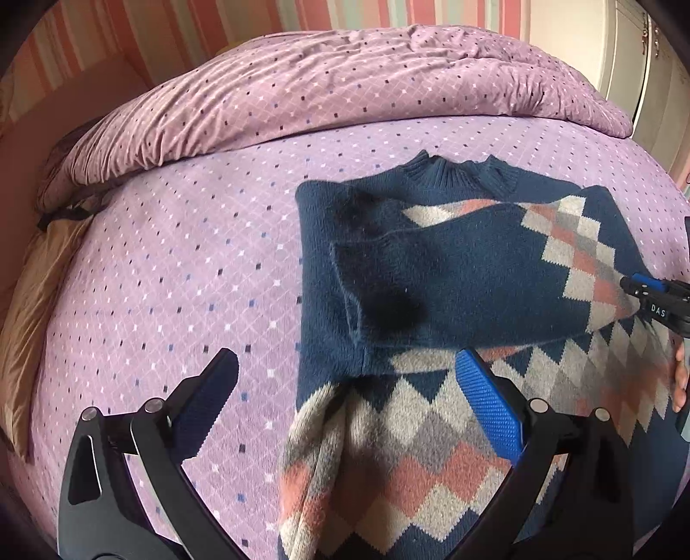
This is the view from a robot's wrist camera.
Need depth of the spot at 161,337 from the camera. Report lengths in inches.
Around 10.4 in
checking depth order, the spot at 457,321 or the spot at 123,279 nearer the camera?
The spot at 457,321
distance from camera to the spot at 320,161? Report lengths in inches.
Around 15.5 in
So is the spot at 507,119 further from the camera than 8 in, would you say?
Yes
